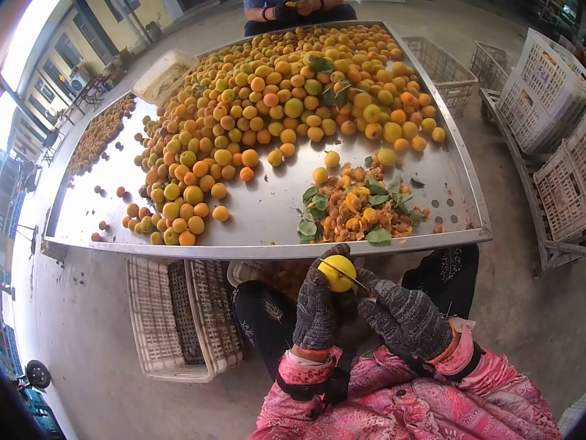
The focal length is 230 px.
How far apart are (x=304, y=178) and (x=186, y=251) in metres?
0.316

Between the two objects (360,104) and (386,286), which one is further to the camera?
(360,104)

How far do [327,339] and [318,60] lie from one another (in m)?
0.606

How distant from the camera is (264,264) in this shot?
0.792 meters

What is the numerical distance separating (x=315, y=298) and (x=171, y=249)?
373 millimetres

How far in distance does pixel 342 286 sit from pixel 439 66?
4.292ft

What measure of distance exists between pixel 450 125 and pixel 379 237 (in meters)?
0.356

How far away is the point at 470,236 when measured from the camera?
0.331m

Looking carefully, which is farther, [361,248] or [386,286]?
[361,248]

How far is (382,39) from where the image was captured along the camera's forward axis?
0.602 meters

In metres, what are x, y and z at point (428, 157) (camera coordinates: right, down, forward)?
(0.334, -0.151, 0.467)

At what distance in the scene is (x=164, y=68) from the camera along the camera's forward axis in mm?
813

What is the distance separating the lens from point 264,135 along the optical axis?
1.818 feet

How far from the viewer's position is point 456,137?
0.404m

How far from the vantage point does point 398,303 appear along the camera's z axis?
214mm

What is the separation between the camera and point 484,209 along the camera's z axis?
342 mm

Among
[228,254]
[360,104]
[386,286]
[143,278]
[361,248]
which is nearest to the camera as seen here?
[386,286]

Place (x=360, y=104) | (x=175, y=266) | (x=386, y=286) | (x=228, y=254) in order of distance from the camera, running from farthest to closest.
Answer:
(x=175, y=266), (x=360, y=104), (x=228, y=254), (x=386, y=286)

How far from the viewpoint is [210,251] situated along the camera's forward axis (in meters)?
0.438

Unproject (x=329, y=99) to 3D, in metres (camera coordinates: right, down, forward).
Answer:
(0.091, -0.311, 0.516)

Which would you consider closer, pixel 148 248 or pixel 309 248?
pixel 309 248

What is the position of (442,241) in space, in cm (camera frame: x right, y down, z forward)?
(27.6, 4.2, 34.9)

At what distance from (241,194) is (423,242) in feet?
1.388
